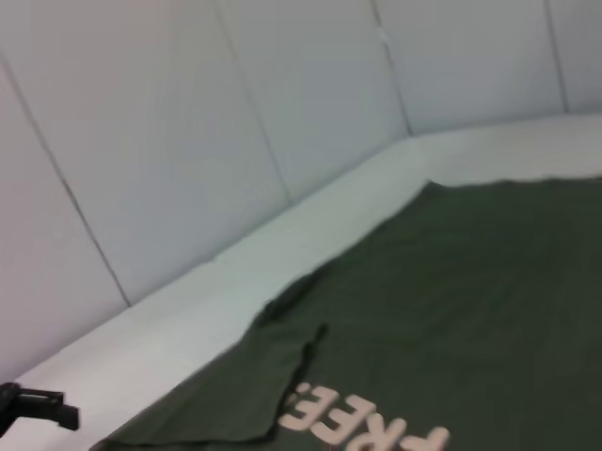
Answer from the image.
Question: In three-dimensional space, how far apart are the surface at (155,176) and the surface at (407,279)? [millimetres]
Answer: around 530 mm

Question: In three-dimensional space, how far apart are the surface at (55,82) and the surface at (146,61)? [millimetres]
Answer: around 156 mm

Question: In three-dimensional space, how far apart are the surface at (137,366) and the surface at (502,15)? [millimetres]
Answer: around 883 mm

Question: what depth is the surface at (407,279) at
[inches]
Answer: around 26.3 in

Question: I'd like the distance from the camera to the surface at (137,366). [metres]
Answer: around 0.737 m

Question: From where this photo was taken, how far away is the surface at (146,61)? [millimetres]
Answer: around 981 mm

